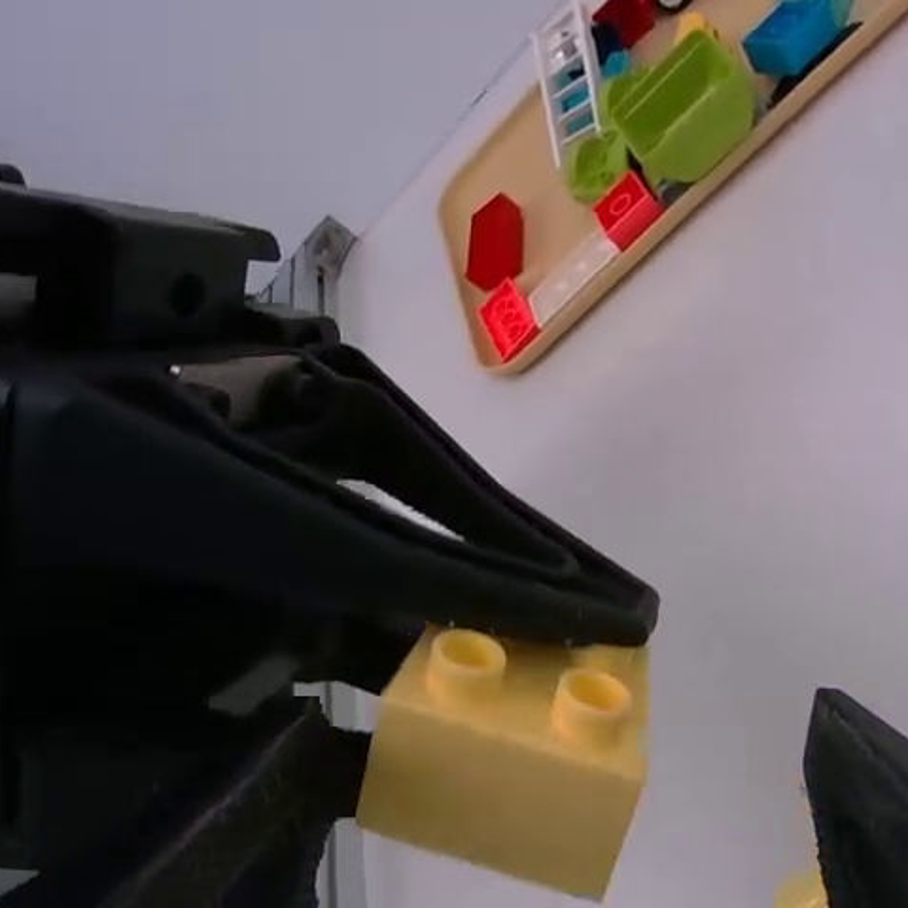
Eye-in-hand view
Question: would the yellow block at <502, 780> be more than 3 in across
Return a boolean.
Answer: false

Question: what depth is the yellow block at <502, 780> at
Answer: Roughly 3.3 in from the viewpoint.

